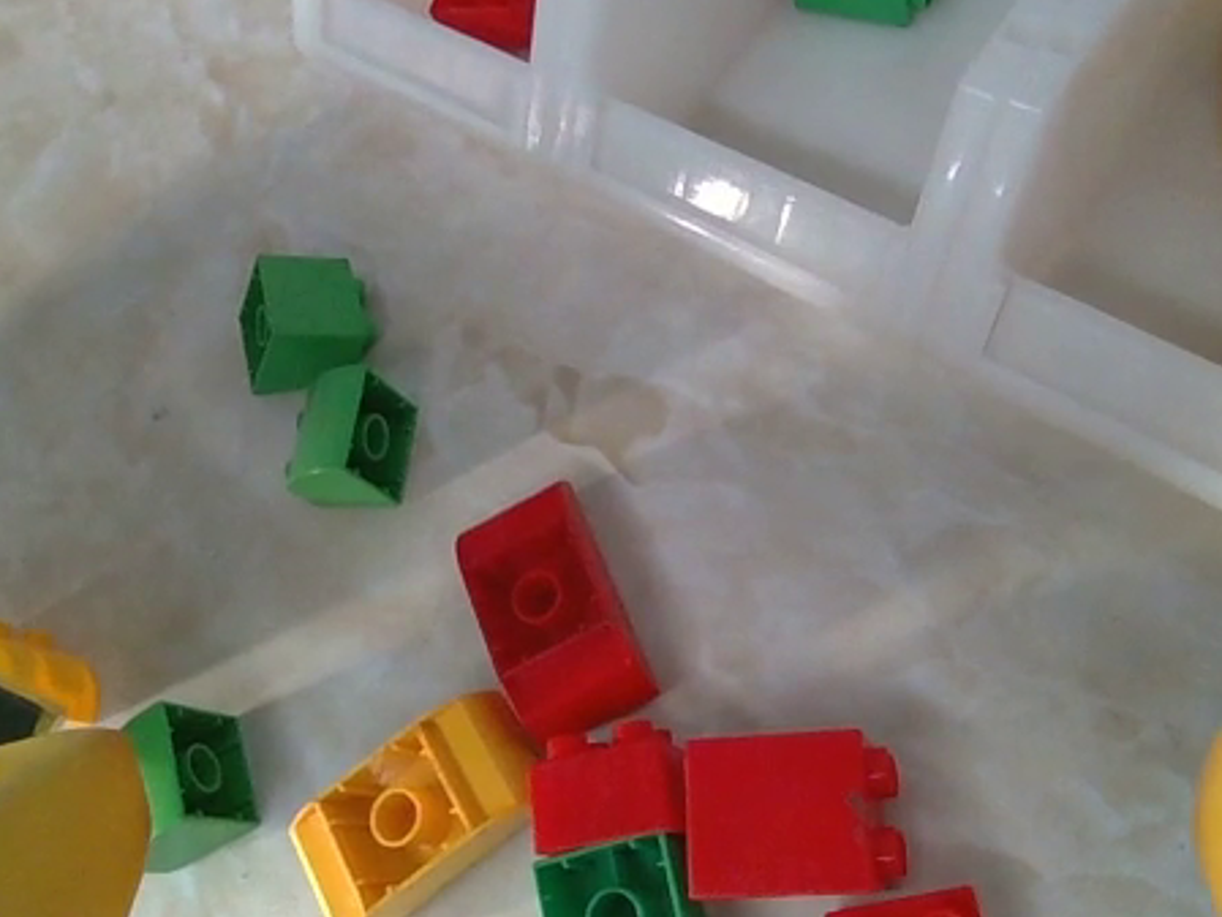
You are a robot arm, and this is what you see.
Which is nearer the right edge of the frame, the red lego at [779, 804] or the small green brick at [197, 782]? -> the red lego
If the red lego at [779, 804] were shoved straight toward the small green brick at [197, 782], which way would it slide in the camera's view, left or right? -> left
